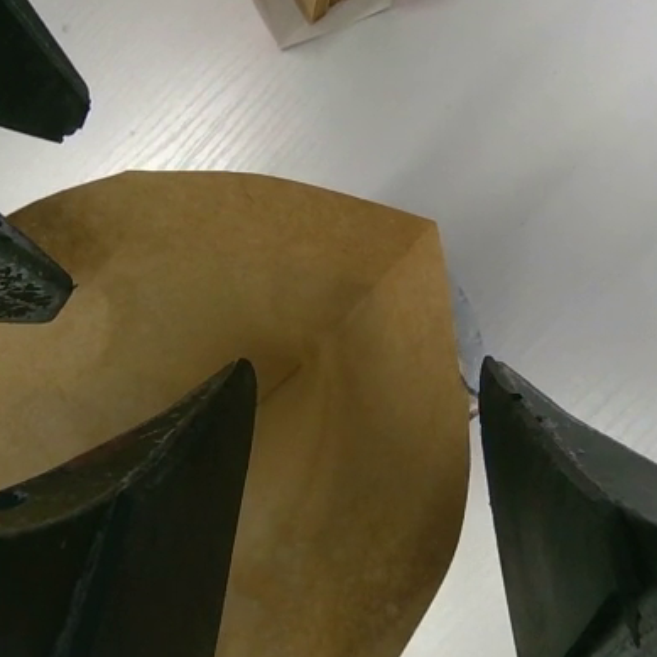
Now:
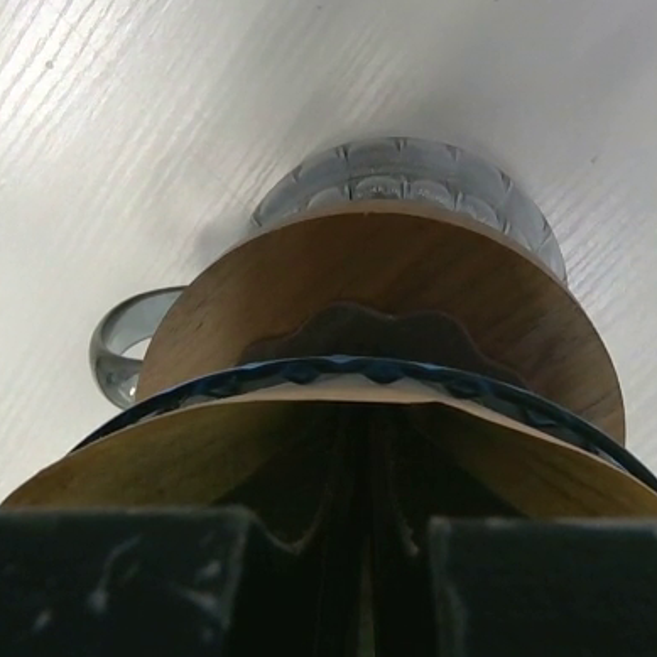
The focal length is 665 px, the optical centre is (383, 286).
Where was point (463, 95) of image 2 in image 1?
[422, 171]
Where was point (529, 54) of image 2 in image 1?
[471, 145]
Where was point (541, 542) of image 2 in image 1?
on the gripper
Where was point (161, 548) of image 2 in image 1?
on the gripper
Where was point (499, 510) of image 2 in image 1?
on the gripper
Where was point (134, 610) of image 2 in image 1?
on the gripper
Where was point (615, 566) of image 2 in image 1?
on the gripper
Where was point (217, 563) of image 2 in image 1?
on the gripper
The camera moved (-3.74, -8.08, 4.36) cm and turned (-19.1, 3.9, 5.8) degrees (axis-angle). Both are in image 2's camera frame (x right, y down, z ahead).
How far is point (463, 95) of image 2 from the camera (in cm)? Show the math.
Same point in image 1: (422, 171)
Lens distortion: small
With the camera's turn undone = (422, 171) rotated by (19.1, -3.9, -5.8) degrees = (353, -82)
Shift in y = -82 - 95 = -177 px
Pixels from centre = -82 - 286 = -368 px
Depth = (focal length * move down - pixels from centre * move ahead) / shift = (665 * (-8.08) - (-368) * 4.36) / (-177) = (-5373.2 - (-1604.48)) / (-177) = -3768.72 / (-177) = 21.3 cm
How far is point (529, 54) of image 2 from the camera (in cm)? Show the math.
Same point in image 1: (471, 145)
Lens distortion: small
With the camera's turn undone = (471, 145) rotated by (19.1, -3.9, -5.8) degrees = (405, -120)
Shift in y = -120 - 54 = -174 px
Pixels from centre = -120 - 286 = -406 px
Depth = (focal length * move down - pixels from centre * move ahead) / shift = (665 * (-8.08) - (-406) * 4.36) / (-174) = (-5373.2 - (-1770.16)) / (-174) = -3603.04 / (-174) = 20.7 cm
